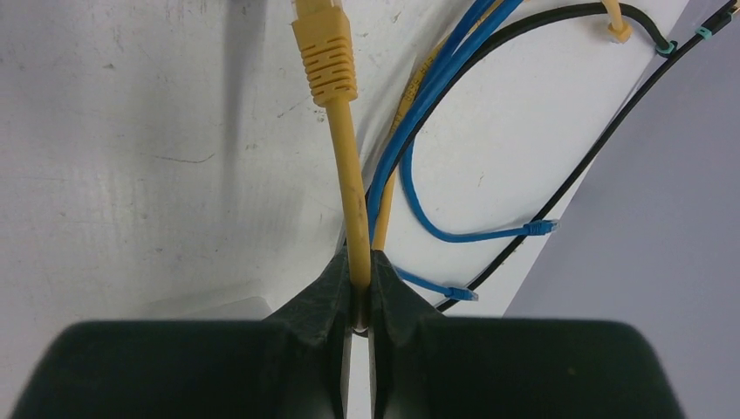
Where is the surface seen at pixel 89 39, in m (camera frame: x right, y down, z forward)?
(-0.076, -0.047, 0.103)

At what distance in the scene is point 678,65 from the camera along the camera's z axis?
0.366 m

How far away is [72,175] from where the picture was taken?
4.65 inches

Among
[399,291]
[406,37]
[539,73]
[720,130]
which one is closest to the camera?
[399,291]

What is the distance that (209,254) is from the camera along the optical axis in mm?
167

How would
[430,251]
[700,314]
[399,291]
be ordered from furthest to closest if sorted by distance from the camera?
[700,314] > [430,251] > [399,291]

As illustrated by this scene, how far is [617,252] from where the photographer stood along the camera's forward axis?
424mm

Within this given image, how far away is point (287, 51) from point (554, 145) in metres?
0.262

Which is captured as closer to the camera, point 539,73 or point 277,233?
point 277,233

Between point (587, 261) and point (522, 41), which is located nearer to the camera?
point (522, 41)

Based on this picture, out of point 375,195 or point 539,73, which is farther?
point 539,73

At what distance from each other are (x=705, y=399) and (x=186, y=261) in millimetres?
494

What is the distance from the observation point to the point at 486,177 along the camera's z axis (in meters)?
0.280

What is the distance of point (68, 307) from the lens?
141 millimetres

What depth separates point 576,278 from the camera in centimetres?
46.1

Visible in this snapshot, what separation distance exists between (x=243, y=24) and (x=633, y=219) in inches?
17.41

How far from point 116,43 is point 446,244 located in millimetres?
248

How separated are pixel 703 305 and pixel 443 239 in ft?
0.963

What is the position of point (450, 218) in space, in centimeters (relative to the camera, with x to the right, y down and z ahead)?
(6.2, 0.7, 28.2)

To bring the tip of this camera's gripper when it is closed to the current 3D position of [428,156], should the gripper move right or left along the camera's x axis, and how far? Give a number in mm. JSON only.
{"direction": "right", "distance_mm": 39}

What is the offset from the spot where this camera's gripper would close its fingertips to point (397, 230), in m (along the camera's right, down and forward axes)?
(0.023, -0.004, 0.099)

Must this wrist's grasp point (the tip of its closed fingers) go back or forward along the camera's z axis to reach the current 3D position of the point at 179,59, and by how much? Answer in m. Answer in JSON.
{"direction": "back", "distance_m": 0.030}

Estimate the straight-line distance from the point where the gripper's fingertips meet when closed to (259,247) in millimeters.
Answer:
60

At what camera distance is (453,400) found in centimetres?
2.9

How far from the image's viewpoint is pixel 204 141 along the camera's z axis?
13.8 cm

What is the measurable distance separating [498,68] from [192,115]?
170mm

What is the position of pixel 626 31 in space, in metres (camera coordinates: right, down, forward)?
(0.182, -0.124, 0.262)
